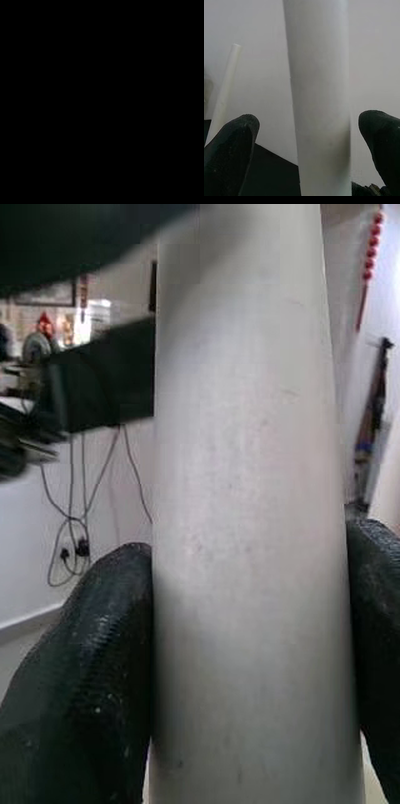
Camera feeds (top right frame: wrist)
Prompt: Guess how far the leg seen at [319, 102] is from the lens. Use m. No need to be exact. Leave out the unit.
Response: 0.09

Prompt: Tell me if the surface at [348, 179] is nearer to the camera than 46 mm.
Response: Nope

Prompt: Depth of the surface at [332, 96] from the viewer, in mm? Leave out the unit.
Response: 88

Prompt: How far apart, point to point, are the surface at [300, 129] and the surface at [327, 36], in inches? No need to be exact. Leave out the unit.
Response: 2

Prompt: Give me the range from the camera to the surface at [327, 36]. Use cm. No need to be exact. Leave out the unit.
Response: 8

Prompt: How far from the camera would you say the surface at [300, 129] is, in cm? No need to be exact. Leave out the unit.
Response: 9

